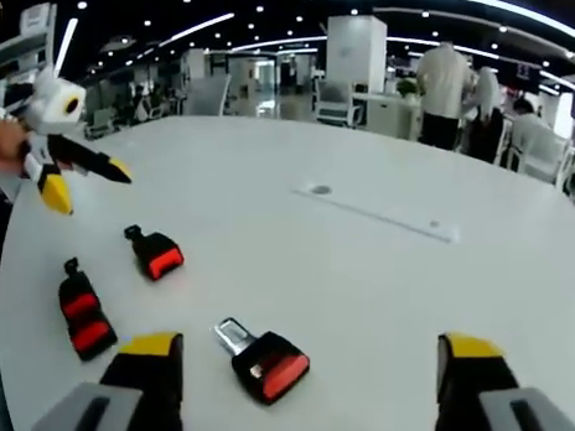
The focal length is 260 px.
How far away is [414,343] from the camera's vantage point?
202 millimetres

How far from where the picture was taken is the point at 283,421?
14.9 centimetres

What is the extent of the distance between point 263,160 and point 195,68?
20.490 feet

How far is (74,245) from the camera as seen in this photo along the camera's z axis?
341 millimetres

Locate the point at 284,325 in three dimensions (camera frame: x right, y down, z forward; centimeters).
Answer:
(-0.4, 10.4, 23.3)

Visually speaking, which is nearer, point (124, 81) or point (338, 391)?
point (338, 391)

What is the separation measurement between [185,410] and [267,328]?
0.109m

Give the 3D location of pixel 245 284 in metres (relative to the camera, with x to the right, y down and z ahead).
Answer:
(-0.046, 0.076, 0.281)

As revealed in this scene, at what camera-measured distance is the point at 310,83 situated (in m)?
5.486

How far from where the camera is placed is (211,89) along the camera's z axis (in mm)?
1515

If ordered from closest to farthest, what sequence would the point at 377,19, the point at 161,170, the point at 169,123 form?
the point at 161,170 → the point at 169,123 → the point at 377,19

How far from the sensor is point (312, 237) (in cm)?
35.7

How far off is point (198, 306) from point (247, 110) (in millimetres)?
5930

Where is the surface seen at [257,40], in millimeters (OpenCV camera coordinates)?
(-859, -4684, 5833)

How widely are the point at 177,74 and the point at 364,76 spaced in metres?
4.534

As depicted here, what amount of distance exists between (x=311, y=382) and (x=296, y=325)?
0.062 meters

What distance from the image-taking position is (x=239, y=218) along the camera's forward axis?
405mm

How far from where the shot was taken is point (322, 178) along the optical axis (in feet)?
1.777

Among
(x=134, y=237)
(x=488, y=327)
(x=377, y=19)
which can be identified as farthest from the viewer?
(x=377, y=19)

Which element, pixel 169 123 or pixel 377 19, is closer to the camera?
pixel 169 123

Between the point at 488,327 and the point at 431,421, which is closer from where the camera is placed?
the point at 431,421

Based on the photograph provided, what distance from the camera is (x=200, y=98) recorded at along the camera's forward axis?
157.8 cm

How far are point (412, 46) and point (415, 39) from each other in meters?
0.355
